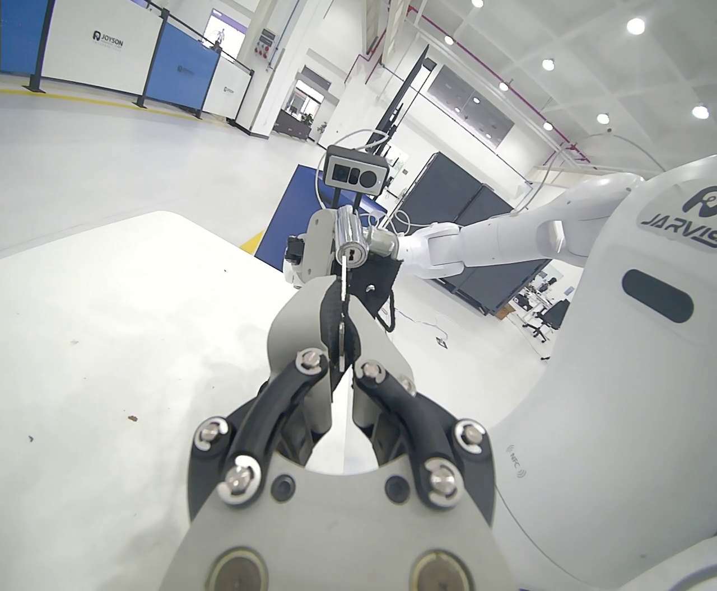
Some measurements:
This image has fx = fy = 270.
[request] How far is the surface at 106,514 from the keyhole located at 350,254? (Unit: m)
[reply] 0.33 meters
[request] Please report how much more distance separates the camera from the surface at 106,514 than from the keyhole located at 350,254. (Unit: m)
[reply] 0.06 meters
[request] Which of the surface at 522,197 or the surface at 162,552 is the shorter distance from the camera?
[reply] the surface at 162,552
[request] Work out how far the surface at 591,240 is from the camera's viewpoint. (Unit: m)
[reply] 0.36 meters
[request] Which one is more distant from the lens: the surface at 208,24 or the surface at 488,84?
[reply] the surface at 488,84
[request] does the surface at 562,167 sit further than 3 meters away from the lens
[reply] yes
